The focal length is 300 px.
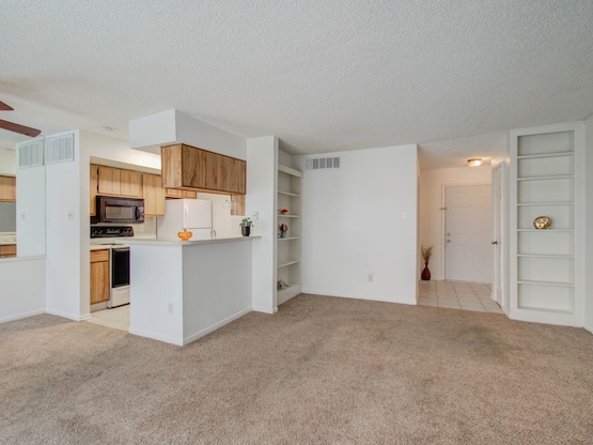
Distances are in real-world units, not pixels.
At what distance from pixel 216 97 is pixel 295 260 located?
10.5ft

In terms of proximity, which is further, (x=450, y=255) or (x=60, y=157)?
(x=450, y=255)

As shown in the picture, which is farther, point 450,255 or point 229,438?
point 450,255

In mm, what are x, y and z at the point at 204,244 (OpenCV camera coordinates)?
(-1048, 249, 3326)

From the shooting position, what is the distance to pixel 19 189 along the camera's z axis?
13.8ft

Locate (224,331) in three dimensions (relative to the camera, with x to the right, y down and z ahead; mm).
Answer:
(-850, 1279, 3466)

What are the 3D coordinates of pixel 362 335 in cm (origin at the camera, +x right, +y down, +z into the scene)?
(74, 128, 341)

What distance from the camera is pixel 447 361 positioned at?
9.21 feet

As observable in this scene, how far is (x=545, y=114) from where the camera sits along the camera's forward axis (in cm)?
346

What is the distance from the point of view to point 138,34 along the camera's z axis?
1.81m

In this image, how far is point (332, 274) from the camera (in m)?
5.27

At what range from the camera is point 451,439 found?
179 centimetres

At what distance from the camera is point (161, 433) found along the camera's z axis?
1748mm

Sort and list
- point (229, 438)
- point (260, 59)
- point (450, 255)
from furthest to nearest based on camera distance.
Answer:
point (450, 255) → point (260, 59) → point (229, 438)

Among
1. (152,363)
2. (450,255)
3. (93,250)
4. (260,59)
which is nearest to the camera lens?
(260,59)

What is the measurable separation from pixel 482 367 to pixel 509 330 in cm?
131

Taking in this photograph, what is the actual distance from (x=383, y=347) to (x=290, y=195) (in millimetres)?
2885

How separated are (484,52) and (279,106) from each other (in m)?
1.75

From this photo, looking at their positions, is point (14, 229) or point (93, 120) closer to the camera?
point (93, 120)

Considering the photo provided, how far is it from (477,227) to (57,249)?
7573mm

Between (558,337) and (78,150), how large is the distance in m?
6.17

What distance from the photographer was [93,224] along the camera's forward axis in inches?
171

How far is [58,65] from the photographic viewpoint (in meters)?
2.16
